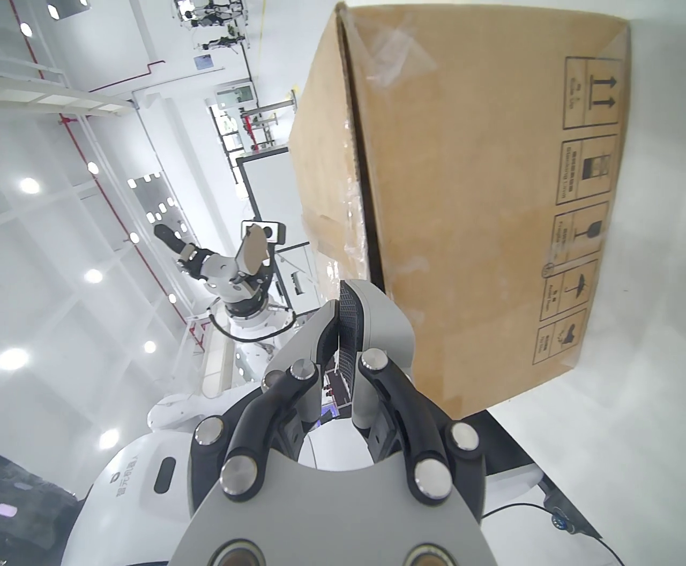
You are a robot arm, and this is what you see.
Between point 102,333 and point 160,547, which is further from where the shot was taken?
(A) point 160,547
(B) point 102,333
(B)
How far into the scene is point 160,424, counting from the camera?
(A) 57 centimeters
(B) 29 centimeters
(A)
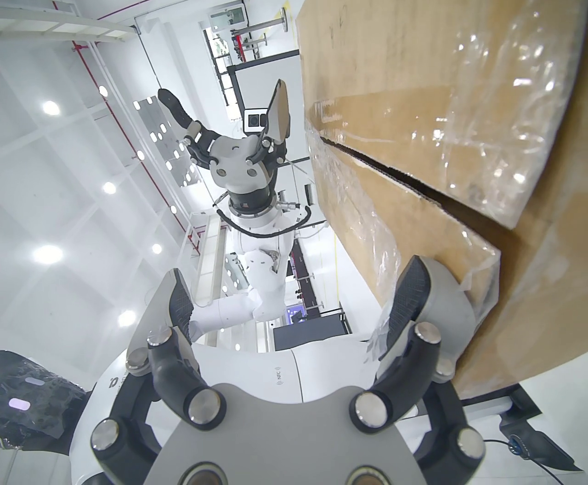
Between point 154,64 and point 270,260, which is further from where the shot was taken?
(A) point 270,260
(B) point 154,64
(B)
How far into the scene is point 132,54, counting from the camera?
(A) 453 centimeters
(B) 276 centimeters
(A)
